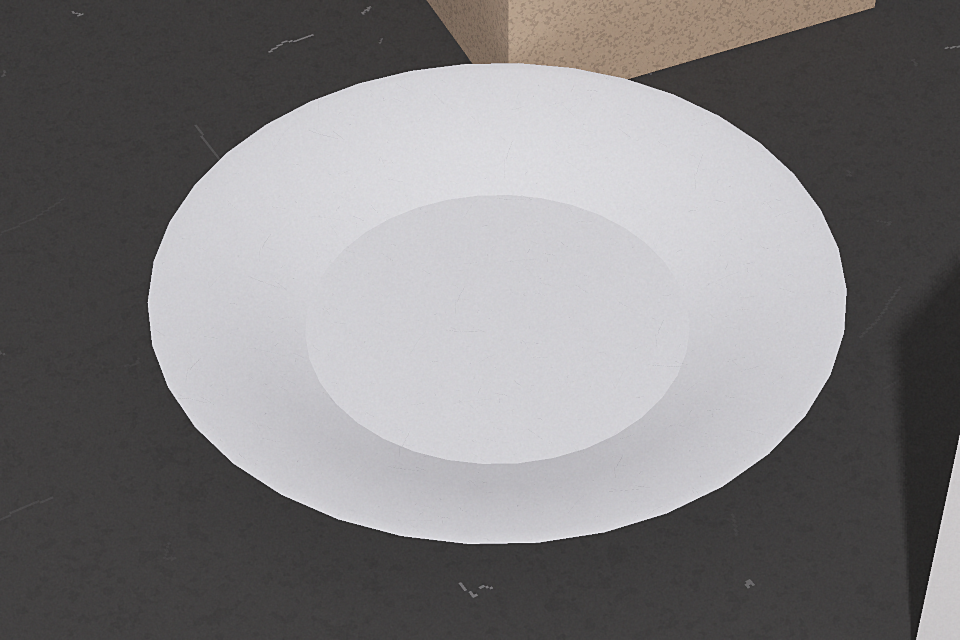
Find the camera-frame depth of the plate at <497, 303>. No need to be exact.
about 0.52 metres

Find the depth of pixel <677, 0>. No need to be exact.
about 0.58 metres

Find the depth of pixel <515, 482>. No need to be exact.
about 0.47 metres

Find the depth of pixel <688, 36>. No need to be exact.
about 0.59 metres

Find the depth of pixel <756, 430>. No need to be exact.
about 0.47 metres

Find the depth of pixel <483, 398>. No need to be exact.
about 0.50 metres

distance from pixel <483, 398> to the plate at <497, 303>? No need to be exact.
about 0.03 metres

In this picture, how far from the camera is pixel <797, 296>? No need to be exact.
about 0.50 metres

